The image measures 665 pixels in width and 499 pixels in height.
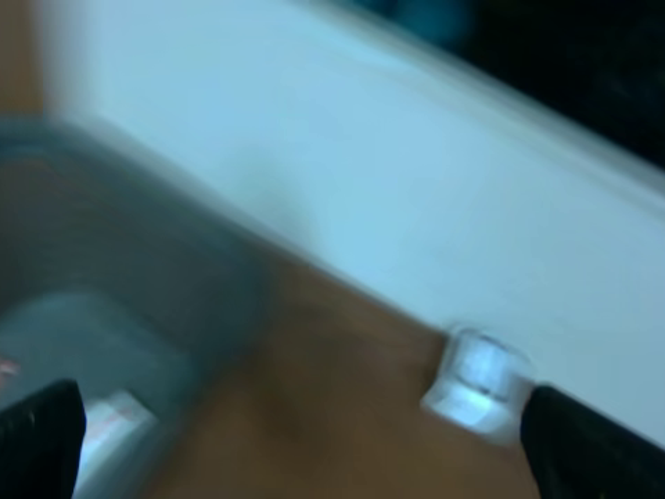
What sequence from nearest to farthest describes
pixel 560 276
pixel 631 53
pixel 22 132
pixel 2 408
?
pixel 22 132 < pixel 2 408 < pixel 631 53 < pixel 560 276

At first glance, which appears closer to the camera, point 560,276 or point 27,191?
point 27,191

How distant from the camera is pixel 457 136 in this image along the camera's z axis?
1.769ft

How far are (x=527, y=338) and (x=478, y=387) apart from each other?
12.0cm

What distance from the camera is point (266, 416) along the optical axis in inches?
23.04

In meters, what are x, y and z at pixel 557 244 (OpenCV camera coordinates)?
(0.286, -0.006, 0.585)

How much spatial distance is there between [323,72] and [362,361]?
41.2 cm

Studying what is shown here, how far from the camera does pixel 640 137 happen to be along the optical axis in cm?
54.4

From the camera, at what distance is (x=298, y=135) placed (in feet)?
1.951

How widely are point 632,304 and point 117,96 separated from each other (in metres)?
0.769

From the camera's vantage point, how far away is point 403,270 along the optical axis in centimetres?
68.5

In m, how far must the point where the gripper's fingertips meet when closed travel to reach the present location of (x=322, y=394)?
0.563

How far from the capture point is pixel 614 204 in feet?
1.764

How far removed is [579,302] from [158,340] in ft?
1.861

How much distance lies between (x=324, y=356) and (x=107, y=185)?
0.400 metres

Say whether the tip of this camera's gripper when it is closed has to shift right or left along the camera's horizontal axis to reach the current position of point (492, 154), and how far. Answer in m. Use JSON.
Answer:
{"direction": "right", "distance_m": 0.194}

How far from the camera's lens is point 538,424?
10.1 cm

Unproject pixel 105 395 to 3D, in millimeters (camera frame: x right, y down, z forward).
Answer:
(-261, 168, 503)

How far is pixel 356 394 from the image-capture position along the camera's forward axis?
2.132ft

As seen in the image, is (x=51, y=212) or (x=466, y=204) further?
(x=466, y=204)

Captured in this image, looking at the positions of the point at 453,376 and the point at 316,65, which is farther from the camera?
the point at 453,376

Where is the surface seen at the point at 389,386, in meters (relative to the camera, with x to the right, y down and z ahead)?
(0.085, 0.204, 0.676)

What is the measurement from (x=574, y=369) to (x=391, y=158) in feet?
1.469

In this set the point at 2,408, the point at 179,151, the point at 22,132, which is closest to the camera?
the point at 22,132

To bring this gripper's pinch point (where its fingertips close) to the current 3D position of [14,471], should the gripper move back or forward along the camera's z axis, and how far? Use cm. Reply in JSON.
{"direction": "back", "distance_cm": 3.0}

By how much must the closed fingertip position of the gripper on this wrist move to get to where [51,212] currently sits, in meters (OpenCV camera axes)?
(-0.275, -0.070, 0.339)

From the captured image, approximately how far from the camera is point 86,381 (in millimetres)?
505
